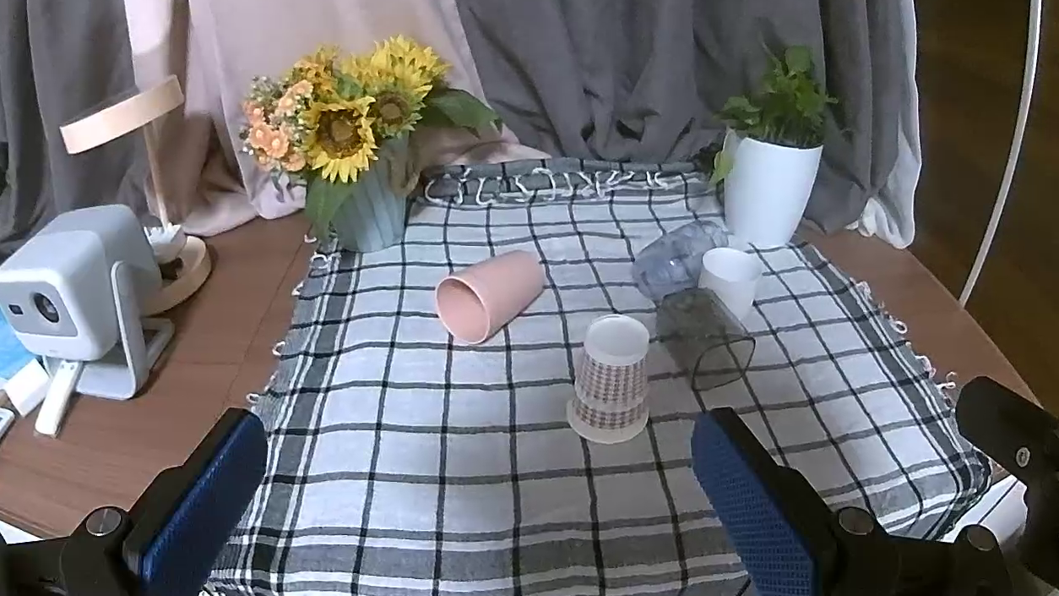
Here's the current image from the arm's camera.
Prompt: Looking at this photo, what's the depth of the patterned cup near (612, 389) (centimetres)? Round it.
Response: 38 centimetres

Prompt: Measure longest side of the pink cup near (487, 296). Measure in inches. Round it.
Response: 5 inches

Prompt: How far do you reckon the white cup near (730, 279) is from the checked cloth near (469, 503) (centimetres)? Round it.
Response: 34 centimetres

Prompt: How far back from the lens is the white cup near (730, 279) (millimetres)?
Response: 499 millimetres

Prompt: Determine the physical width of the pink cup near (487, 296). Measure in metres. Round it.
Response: 0.07 metres

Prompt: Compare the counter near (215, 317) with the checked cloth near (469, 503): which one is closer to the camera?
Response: The checked cloth

